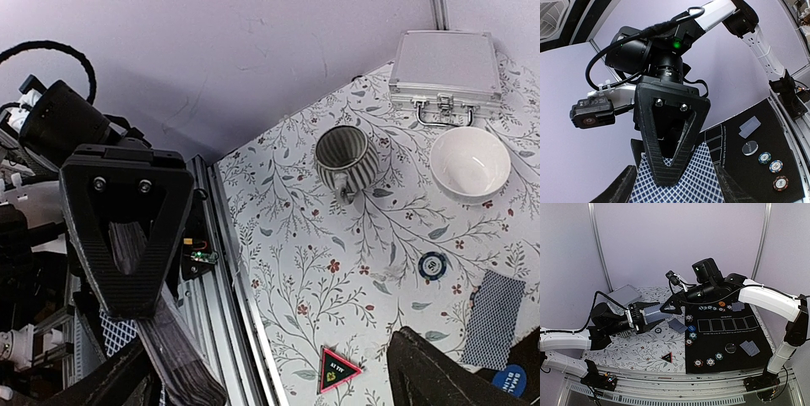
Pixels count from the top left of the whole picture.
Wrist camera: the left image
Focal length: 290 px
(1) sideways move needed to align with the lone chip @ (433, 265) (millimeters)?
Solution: 215 millimeters right
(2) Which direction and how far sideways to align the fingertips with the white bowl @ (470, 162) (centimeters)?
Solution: 29.4 centimeters right
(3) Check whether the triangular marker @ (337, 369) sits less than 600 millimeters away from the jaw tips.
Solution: Yep
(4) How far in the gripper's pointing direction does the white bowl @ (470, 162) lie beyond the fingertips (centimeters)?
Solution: 28.0 centimeters
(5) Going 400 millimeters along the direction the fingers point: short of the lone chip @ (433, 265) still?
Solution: Nope
